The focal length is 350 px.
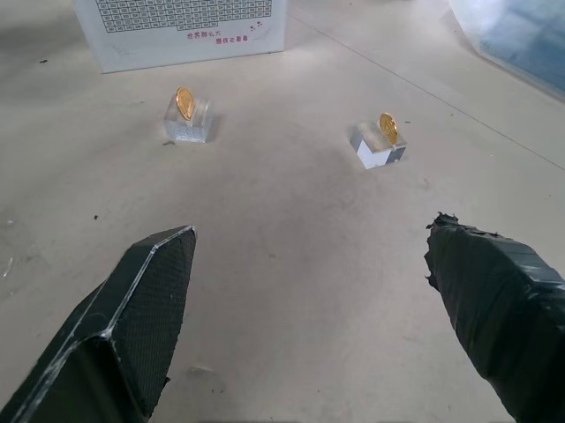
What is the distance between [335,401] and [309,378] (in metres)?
0.01

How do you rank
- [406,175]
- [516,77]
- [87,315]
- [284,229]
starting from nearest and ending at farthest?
1. [87,315]
2. [284,229]
3. [406,175]
4. [516,77]

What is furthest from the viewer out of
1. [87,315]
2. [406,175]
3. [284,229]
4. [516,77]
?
[516,77]

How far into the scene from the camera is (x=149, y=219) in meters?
0.21

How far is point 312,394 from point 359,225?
106 mm

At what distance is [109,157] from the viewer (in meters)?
0.24

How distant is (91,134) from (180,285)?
0.691 feet

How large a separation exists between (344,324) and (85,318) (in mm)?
146

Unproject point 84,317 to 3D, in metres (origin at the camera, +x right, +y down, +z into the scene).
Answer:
(-0.034, 0.019, 0.060)

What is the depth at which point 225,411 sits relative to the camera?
0.15 m

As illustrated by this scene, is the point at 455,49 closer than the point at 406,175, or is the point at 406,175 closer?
the point at 406,175

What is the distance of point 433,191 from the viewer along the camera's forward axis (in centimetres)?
24.7

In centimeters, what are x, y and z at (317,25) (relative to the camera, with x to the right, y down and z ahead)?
(3.9, -18.9, 35.8)

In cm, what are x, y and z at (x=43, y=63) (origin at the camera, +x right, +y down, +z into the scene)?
(-20.3, -12.3, 29.4)

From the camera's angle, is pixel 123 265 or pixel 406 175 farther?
pixel 406 175

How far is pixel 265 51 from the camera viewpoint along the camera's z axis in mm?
328

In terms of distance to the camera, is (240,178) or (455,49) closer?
(240,178)

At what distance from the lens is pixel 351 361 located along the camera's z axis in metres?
0.17

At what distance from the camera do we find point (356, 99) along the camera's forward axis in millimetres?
303

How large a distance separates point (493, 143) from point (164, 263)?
0.30 m

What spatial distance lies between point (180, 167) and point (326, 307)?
0.13 meters

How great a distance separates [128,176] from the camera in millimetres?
230

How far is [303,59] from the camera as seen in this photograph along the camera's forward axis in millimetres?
329
